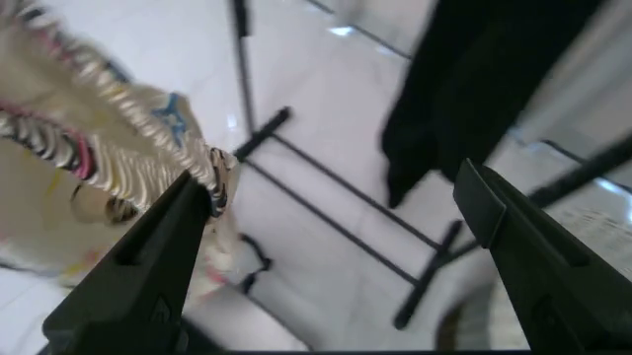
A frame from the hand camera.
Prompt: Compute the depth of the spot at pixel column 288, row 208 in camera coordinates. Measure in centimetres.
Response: Approx. 104.3 cm.

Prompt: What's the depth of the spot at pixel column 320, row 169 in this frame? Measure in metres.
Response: Approx. 1.122 m.

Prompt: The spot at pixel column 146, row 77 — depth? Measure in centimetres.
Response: Approx. 124.1 cm.

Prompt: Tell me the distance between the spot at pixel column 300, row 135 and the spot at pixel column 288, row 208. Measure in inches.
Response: Approx. 11.8 in.

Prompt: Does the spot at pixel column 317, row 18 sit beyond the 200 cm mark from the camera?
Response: No.

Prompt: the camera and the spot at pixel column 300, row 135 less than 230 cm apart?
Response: Yes.

